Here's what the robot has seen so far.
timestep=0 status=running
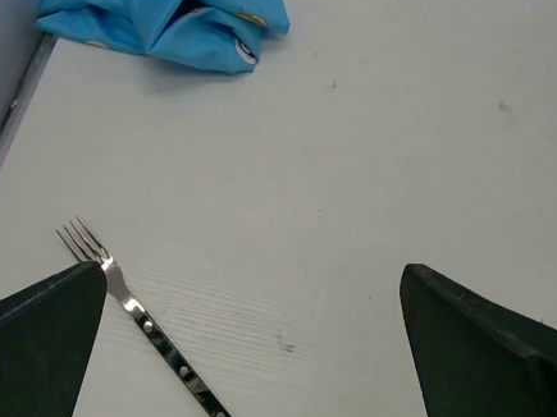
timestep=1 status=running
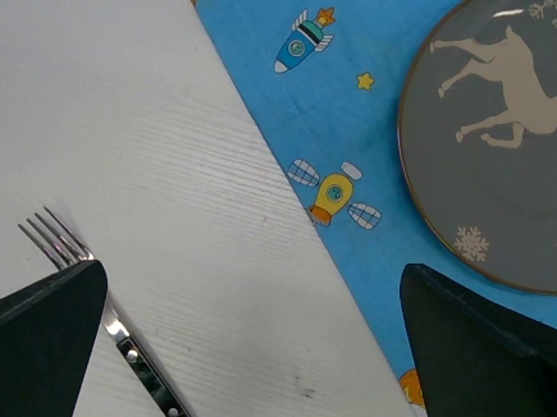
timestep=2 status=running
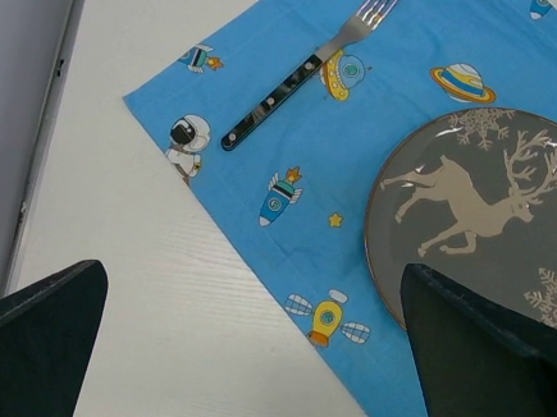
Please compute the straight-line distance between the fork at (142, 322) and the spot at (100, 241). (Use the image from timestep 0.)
3.3 in
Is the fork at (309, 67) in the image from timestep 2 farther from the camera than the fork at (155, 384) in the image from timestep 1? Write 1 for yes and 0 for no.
1
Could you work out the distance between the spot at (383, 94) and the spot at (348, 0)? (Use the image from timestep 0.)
5.0 in
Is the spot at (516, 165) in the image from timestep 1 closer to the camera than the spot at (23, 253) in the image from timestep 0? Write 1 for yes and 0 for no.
1
